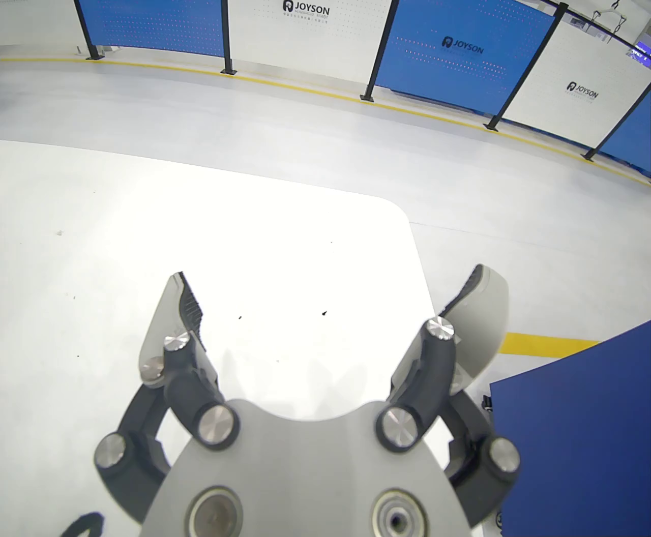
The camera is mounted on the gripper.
**Question:** What depth would a depth sensor at the camera report for the spot at pixel <372, 21> (m)? A rough figure will do.
**Answer:** 2.0 metres or so.

**Question:** Find the depth of the spot at pixel <531, 19>. In m, please. A rough figure will do.
**Answer:** It's about 1.8 metres away.

**Question:** Any idea how far the spot at pixel <387, 443> is from the spot at pixel <342, 48> (m)? A rough figure will do.
**Answer:** Looks like 2.9 metres.

**Question:** The spot at pixel <58, 407> — depth (m)? A rough figure will do.
**Answer:** Estimated at 0.2 metres.

